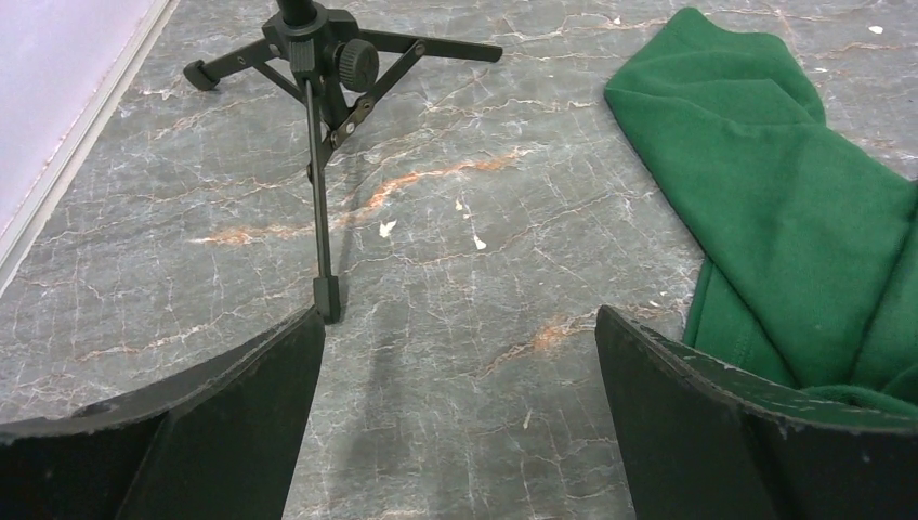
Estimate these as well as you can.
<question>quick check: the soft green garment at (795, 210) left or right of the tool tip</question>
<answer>right</answer>
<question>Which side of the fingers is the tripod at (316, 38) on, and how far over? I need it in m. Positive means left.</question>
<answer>+0.060</answer>
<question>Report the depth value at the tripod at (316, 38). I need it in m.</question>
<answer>0.196</answer>
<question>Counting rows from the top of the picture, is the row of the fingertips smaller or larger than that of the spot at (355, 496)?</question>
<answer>smaller</answer>
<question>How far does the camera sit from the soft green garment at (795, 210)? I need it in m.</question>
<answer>0.206</answer>
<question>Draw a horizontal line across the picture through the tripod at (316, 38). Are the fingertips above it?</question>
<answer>no</answer>
